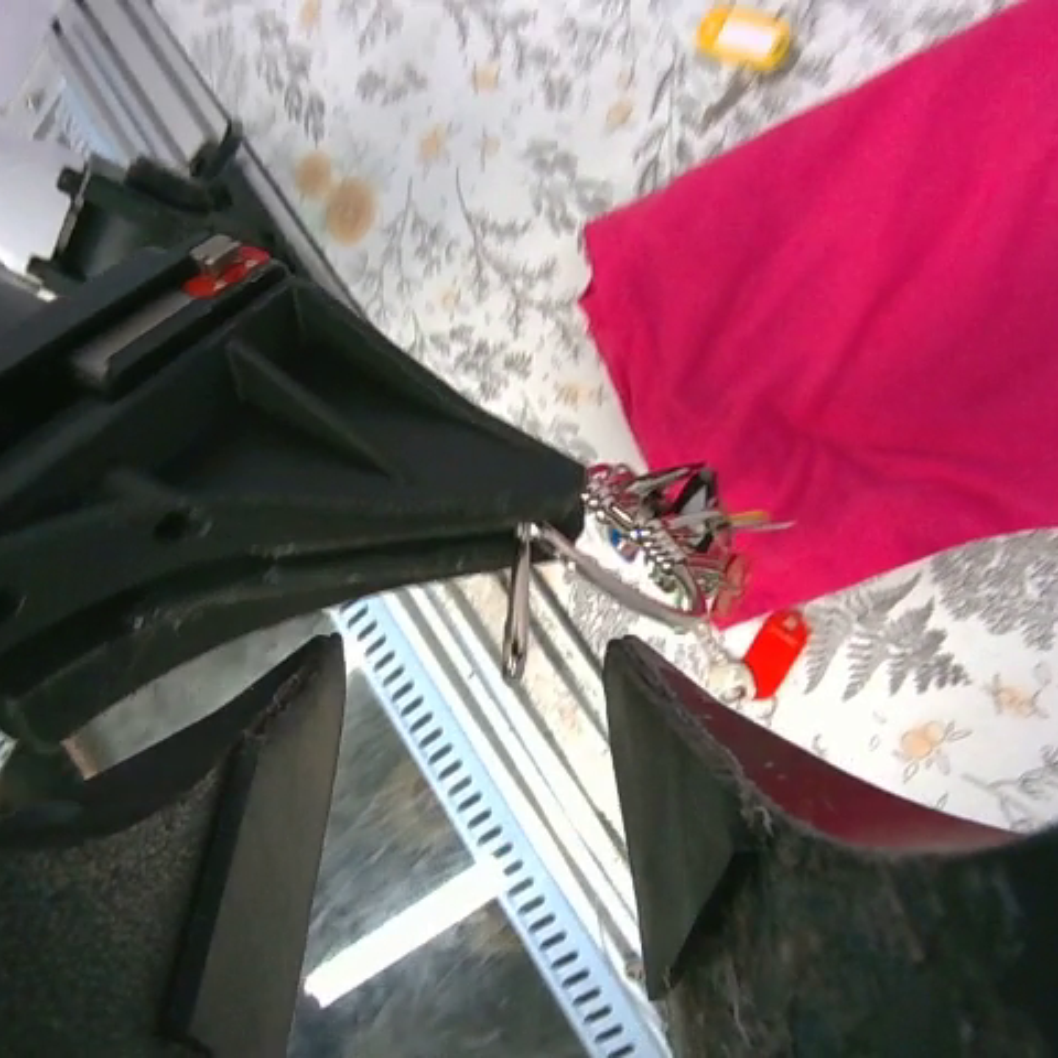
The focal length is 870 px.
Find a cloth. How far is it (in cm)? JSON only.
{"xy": [900, 314], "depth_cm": 37.7}
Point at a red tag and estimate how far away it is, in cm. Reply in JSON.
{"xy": [783, 638], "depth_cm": 41.8}
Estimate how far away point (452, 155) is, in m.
0.501
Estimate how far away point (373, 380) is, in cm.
19.1
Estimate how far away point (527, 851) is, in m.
0.491
